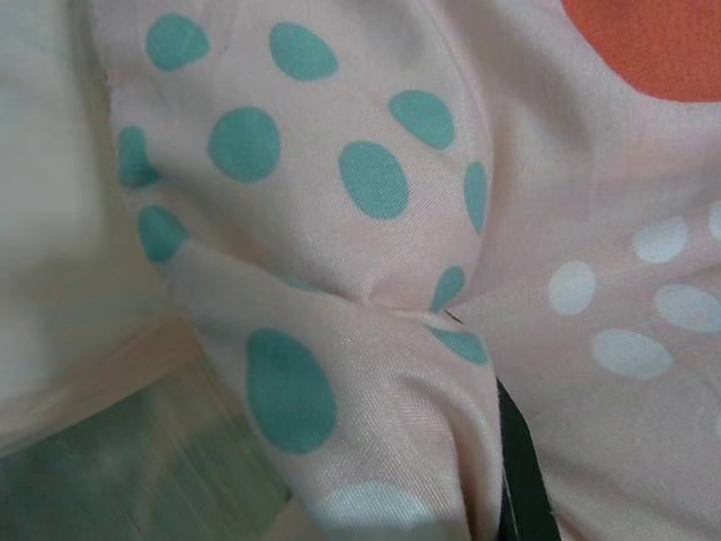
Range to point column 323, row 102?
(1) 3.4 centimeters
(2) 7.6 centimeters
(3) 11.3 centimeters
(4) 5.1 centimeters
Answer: (2) 7.6 centimeters
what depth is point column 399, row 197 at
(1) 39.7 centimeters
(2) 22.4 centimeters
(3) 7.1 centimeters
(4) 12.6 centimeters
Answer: (3) 7.1 centimeters
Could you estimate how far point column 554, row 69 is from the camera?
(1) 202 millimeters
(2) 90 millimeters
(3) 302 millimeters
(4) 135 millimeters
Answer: (2) 90 millimeters
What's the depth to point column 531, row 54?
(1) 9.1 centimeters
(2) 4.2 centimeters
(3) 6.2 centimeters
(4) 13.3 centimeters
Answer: (1) 9.1 centimeters
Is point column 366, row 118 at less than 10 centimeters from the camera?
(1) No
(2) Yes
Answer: (2) Yes
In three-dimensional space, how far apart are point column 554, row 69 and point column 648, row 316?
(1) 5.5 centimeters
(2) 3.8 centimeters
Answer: (1) 5.5 centimeters
